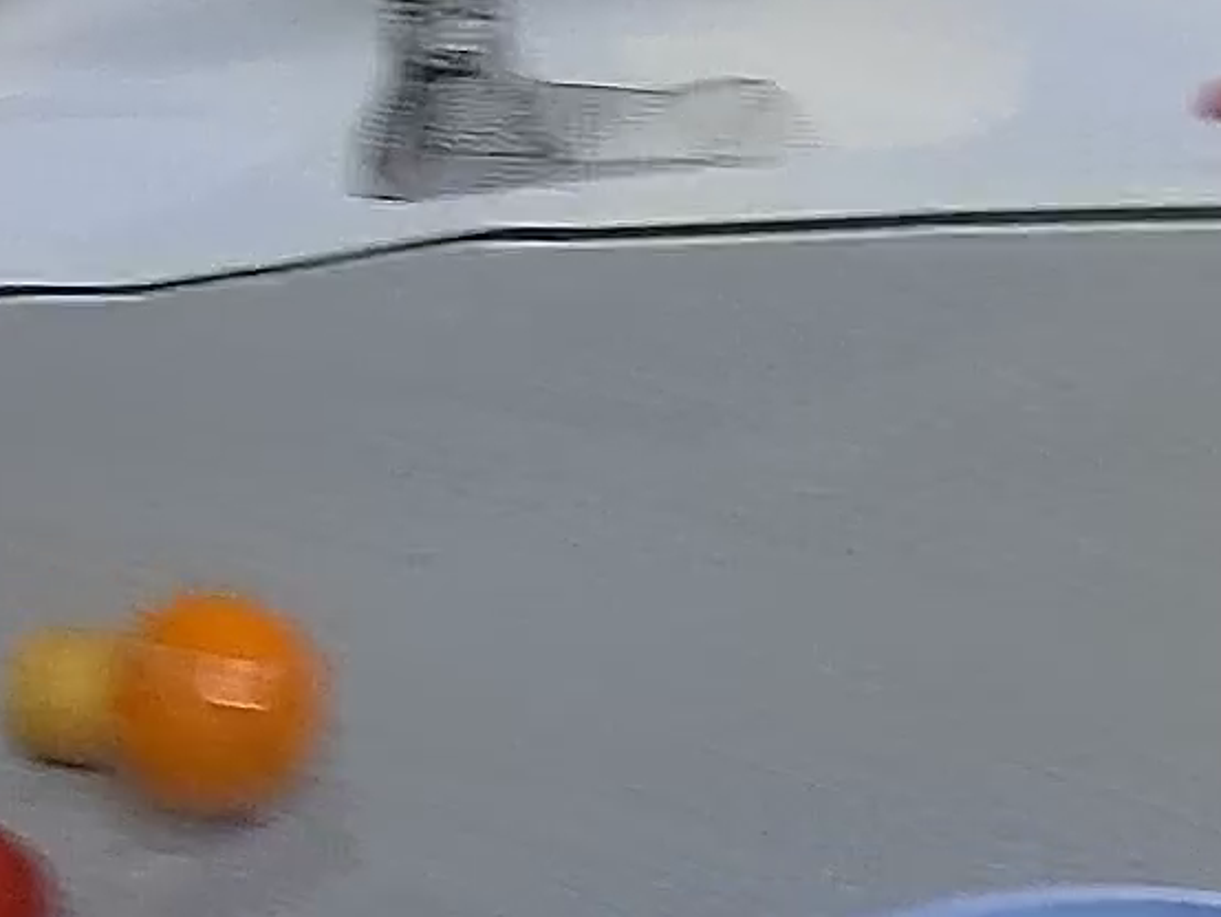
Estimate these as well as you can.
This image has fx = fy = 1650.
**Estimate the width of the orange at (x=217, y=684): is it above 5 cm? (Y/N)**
N

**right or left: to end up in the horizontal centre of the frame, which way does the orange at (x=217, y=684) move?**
Right

